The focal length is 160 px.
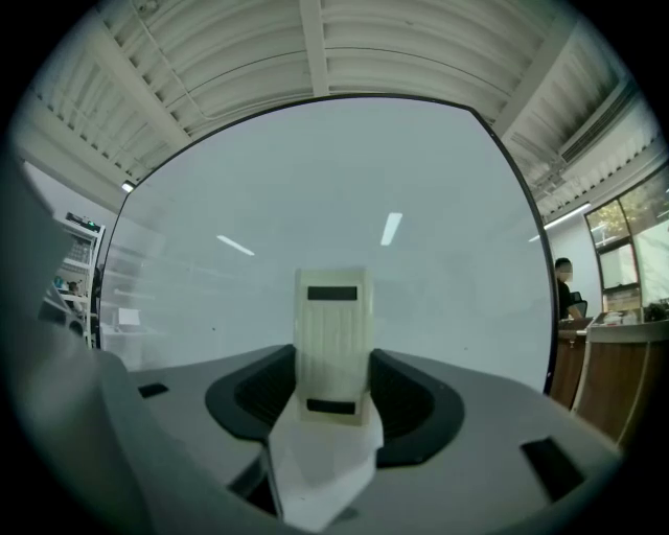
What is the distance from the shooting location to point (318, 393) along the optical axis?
0.299 ft

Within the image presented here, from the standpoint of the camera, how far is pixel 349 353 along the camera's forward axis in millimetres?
95

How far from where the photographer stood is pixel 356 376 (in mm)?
92

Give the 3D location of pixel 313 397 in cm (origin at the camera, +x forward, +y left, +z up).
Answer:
(9.1, 1.3, -9.3)

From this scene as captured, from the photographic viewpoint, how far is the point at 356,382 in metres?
0.091

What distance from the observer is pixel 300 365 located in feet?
0.311

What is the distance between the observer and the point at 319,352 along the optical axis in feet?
0.315

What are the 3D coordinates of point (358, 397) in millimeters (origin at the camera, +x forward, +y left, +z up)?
(89, -18, -92)

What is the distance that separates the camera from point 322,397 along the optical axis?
91 mm

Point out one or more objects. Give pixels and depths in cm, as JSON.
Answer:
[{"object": "eraser", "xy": [332, 340], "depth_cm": 9.7}]

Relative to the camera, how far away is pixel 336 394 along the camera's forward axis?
0.090m
